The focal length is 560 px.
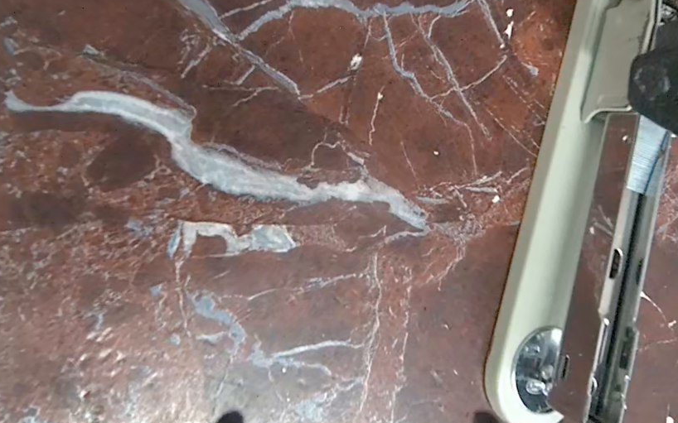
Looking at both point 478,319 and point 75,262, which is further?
point 478,319

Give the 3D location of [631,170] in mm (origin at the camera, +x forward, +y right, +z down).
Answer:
(177, 95, -13)

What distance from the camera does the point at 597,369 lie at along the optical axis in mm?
181

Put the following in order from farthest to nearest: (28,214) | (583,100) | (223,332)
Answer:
(583,100), (223,332), (28,214)

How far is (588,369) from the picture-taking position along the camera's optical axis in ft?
0.60

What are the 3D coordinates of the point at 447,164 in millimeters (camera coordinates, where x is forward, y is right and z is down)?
(189, 37, -16)

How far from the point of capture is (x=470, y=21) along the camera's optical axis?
18.4 cm

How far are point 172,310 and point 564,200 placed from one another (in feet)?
0.45

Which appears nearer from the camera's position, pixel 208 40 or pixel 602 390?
pixel 208 40

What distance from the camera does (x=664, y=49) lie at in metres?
0.15

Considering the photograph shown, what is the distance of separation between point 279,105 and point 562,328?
124 millimetres

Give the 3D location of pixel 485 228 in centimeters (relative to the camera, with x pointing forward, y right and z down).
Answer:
(19.7, 5.2, 0.5)

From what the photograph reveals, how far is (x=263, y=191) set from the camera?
17.0cm

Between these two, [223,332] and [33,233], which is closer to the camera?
[33,233]

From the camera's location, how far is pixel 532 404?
0.673 feet

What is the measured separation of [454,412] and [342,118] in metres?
0.10

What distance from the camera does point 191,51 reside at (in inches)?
6.20

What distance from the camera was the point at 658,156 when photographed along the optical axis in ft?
0.58

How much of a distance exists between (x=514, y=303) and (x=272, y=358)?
0.278ft

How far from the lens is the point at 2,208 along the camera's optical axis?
149 millimetres

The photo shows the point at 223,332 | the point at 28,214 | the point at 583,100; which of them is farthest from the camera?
the point at 583,100

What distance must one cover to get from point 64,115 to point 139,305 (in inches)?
2.09

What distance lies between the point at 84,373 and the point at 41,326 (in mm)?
17
